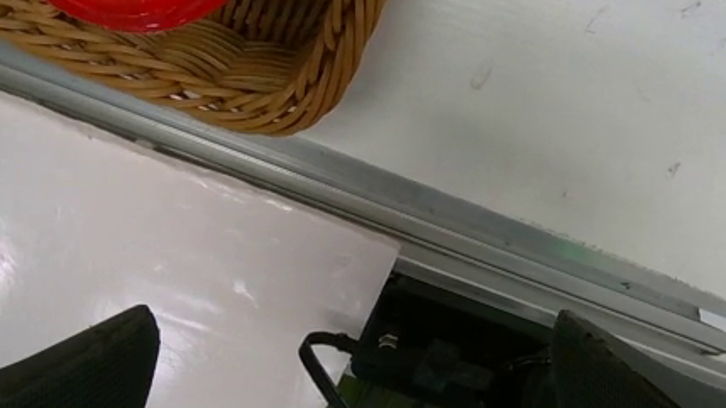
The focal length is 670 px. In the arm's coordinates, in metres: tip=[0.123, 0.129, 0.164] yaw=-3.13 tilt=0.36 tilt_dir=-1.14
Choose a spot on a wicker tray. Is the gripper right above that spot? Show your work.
Wicker tray: pixel (264, 66)
Where the gripper would land: (423, 96)
Error right in the image ≈ -0.055 m
Error up in the image ≈ 0.022 m
Image right, in the arm's axes = (cos(yaw), sin(yaw)) = (cos(-3.13), sin(-3.13)) = (-1.000, -0.012)
Image up, in the arm's axes = (-sin(yaw), cos(yaw)) = (0.012, -1.000)
Move = error right × image right + error up × image up = -0.055 × (-1.000, -0.012) + 0.022 × (0.012, -1.000) = (0.055, -0.021) m
Goal = tip + move = (0.123, 0.129) + (0.055, -0.021) = (0.178, 0.108) m
Distance to move = √(0.055² + (-0.021)²) = 0.059 m
Lined up (within 0.02 m)? 0.059 ≥ 0.02, so no
